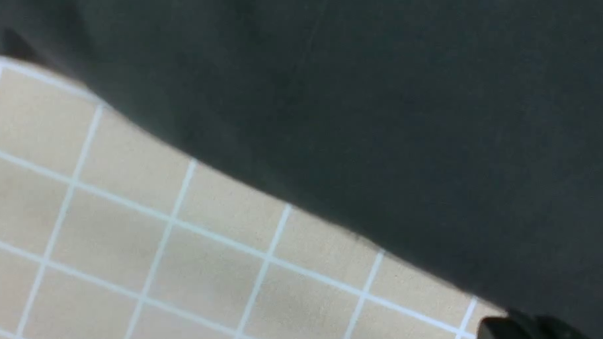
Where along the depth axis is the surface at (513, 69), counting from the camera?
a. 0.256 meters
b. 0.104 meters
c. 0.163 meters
a
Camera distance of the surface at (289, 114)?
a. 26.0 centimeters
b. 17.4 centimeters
a
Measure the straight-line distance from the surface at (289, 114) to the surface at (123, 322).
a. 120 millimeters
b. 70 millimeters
a
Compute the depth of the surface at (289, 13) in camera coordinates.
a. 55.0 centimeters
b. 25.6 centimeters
b
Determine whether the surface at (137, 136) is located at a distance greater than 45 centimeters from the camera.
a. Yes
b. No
b
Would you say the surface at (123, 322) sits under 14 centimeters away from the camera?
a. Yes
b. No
b
